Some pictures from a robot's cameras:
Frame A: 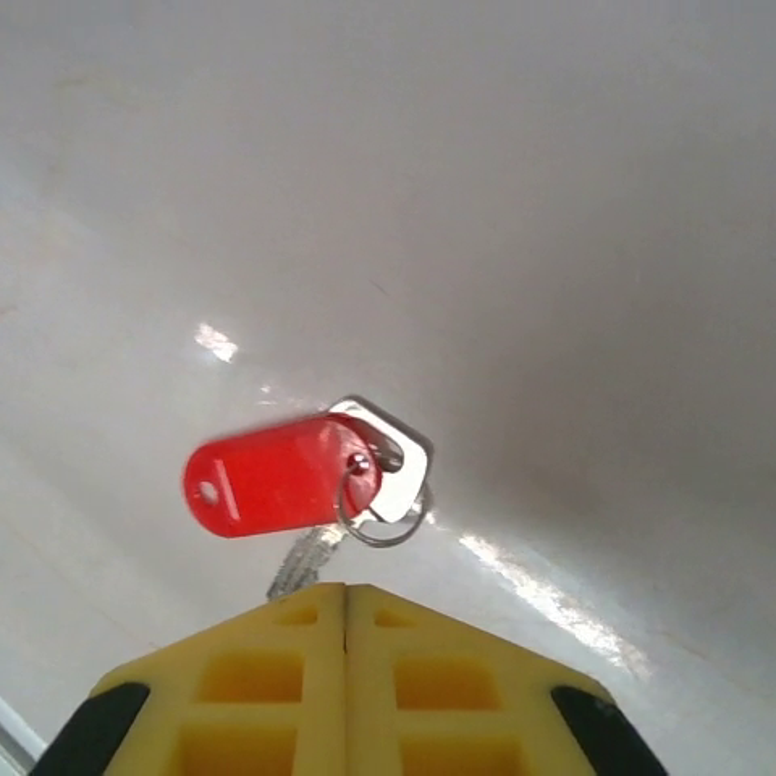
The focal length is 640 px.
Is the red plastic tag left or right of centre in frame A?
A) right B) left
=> B)
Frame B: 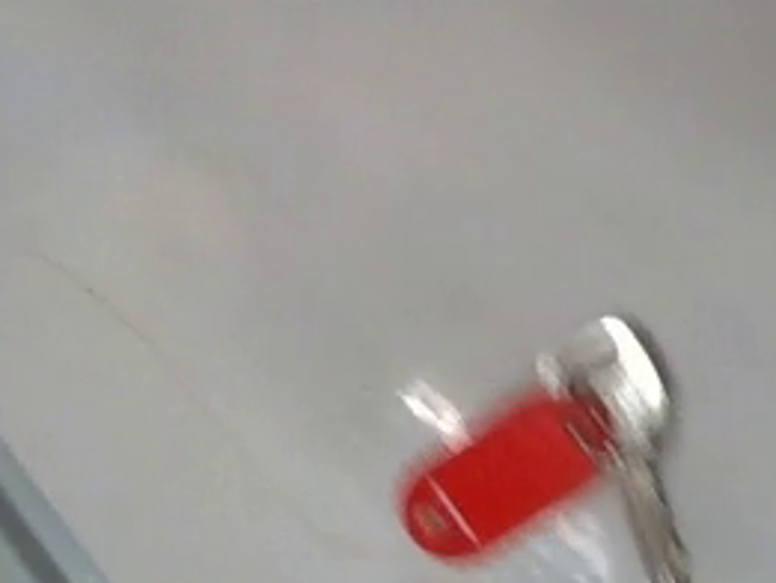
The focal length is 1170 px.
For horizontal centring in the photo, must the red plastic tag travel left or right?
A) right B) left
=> B)
